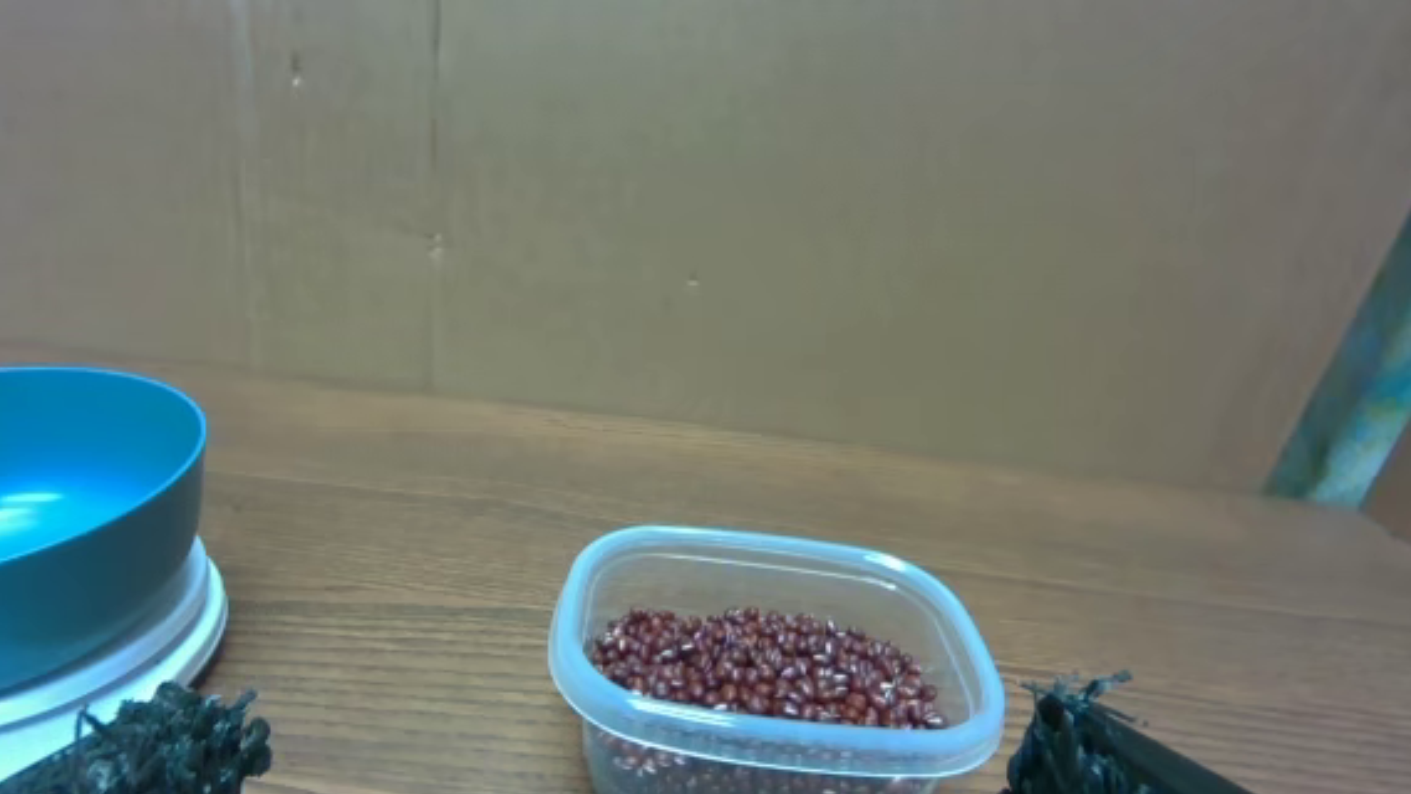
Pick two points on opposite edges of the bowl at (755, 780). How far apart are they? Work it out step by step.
Real span ≈ 14.7 cm
Edge pixels: (551, 664), (1002, 720)
Apparent span = √((1002 − 551)² + (720 − 664)²) = 454 px
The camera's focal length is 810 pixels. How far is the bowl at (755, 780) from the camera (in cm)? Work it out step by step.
Distance = focal length × real span / apparent span = 810 × 14.7 / 454 = 26.2 cm
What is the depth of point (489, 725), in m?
0.330
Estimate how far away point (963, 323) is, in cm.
58.1
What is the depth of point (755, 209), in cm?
55.9
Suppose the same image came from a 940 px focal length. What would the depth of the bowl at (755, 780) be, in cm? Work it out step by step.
Distance = focal length × real span / apparent span = 940 × 14.7 / 454 = 30.4 cm
